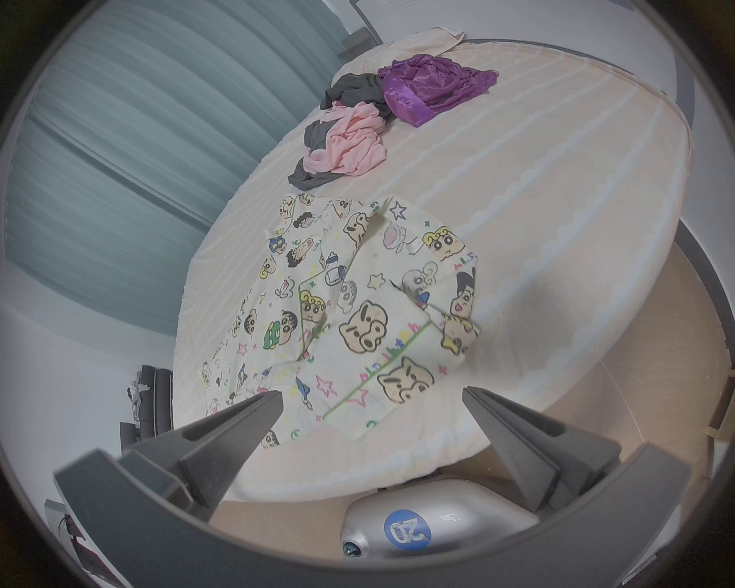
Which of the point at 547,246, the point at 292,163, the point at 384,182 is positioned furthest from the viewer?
the point at 292,163

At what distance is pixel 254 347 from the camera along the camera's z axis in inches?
12.72

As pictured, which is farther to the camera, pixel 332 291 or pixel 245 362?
pixel 245 362

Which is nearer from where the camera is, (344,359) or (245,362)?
(344,359)

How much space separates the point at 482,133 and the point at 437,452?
0.42 meters

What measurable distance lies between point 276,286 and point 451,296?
0.30 m

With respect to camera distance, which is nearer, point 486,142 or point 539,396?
point 539,396

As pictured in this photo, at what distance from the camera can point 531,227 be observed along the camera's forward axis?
161 mm

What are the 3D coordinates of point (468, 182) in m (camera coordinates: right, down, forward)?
(0.129, -0.142, 0.216)

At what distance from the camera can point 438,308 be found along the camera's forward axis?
0.17 meters

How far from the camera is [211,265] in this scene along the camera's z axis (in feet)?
2.34

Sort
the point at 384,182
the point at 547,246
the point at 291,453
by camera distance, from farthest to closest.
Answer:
the point at 384,182 > the point at 291,453 > the point at 547,246

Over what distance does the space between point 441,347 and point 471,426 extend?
8.1 cm

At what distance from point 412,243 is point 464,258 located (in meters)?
0.07

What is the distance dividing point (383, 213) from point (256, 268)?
0.33 metres

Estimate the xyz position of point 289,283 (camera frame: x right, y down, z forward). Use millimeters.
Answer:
(-130, -18, 318)

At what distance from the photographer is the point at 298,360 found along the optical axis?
0.818 feet

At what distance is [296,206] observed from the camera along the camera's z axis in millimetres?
383

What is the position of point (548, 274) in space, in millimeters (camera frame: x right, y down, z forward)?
(166, -18, 142)

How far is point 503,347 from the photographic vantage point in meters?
0.15

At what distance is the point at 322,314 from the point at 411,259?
135 mm

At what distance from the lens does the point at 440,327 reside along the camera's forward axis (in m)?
0.15

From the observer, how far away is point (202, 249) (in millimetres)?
1015
